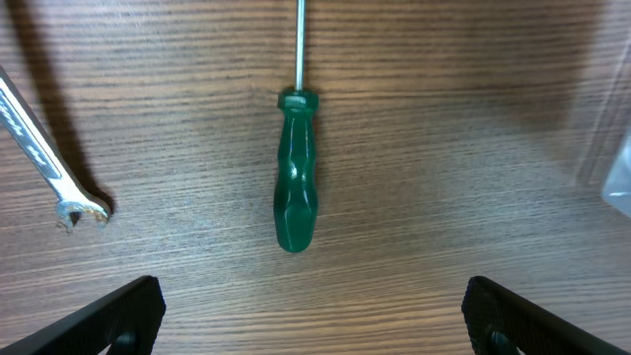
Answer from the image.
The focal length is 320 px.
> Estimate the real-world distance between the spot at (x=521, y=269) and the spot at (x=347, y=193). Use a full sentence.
The Euclidean distance from the spot at (x=521, y=269) to the spot at (x=347, y=193) measures 12.6 centimeters.
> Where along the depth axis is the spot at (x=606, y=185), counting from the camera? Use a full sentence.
The spot at (x=606, y=185) sits 15.7 centimeters from the camera.
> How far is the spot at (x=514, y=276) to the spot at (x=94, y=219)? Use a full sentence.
In the real scene, the spot at (x=514, y=276) and the spot at (x=94, y=219) are separated by 23.2 centimeters, point to point.
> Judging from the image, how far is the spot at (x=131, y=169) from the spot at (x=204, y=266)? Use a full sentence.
Measured point to point, the spot at (x=131, y=169) and the spot at (x=204, y=266) are 6.1 centimeters apart.
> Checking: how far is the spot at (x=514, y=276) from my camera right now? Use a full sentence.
In this image, the depth of the spot at (x=514, y=276) is roughly 19.5 centimeters.
